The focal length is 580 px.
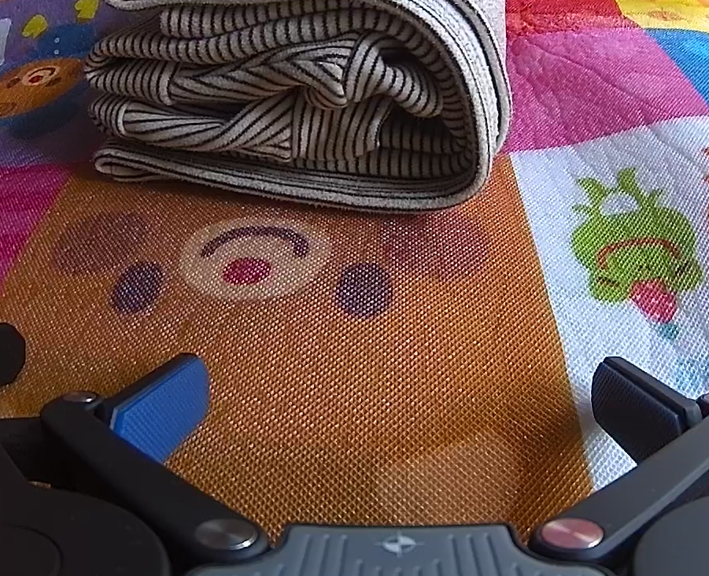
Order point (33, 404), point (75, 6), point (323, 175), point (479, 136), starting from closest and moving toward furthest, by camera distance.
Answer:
point (33, 404) < point (479, 136) < point (323, 175) < point (75, 6)

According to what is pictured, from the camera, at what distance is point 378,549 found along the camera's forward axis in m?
0.054

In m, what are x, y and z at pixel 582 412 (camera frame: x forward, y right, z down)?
(0.146, 0.060, 0.034)

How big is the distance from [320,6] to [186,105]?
2.47 inches

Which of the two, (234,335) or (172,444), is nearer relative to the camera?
(172,444)

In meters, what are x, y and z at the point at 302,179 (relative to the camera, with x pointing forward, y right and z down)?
(0.209, -0.019, -0.039)

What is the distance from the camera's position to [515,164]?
0.225m

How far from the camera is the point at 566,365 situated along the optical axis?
15.7 cm

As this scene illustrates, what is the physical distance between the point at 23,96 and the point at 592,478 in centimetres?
35.2

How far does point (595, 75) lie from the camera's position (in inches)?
9.89

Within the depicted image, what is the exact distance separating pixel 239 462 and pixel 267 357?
0.034m

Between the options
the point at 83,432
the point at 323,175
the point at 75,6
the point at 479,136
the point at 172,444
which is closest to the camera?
the point at 83,432

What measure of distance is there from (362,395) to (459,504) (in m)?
0.039

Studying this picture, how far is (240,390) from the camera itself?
6.22 inches

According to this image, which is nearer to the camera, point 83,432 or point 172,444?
point 83,432

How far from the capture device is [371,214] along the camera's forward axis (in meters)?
0.207

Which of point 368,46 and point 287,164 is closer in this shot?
point 368,46

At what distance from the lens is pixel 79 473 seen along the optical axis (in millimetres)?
78

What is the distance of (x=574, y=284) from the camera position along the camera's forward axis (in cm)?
17.9

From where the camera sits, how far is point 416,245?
0.642 ft

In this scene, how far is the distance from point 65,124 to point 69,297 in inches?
5.31

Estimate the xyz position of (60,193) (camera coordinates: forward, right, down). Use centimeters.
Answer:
(22.9, -12.7, -3.7)

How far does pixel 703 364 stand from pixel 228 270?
0.499 ft
